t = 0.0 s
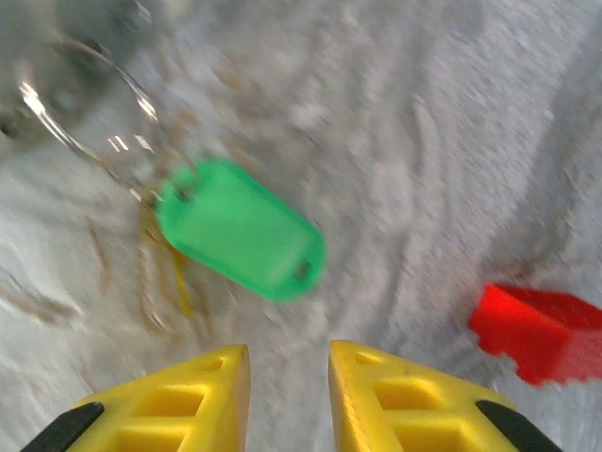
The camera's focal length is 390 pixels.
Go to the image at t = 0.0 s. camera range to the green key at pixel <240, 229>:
0.088 meters
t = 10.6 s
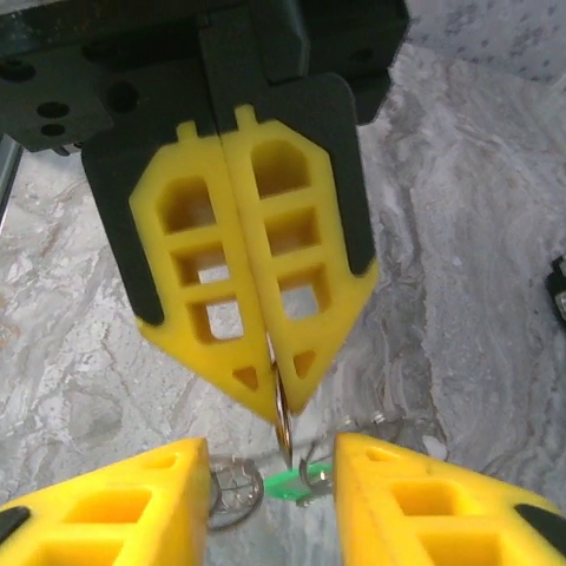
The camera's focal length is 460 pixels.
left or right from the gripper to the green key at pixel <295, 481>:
Right
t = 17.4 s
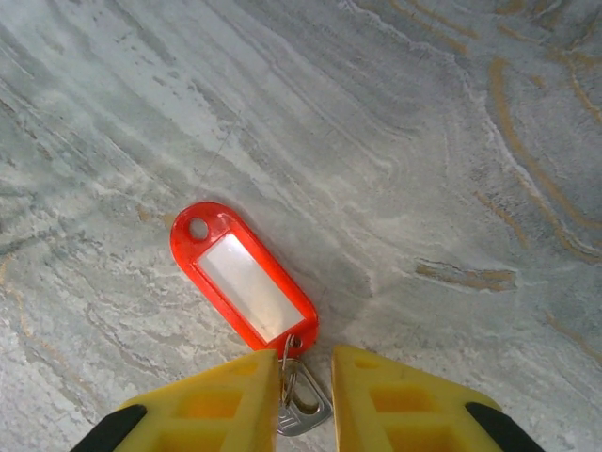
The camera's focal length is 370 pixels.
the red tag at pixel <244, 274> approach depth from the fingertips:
0.014 meters
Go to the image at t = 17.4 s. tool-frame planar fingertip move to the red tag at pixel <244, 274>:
0.016 meters left / 0.019 meters up
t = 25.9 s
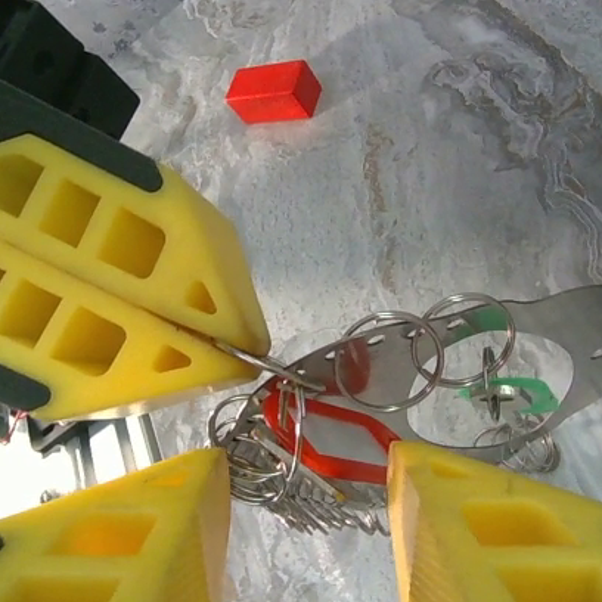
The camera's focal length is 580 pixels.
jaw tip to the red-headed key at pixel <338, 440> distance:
0.026 meters
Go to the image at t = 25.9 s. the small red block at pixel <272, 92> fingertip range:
0.337 meters
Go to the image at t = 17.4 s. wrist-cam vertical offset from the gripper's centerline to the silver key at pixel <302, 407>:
0.019 meters down
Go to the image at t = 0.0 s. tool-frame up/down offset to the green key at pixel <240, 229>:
0.031 meters up
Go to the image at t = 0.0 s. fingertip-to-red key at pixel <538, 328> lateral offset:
0.083 meters right
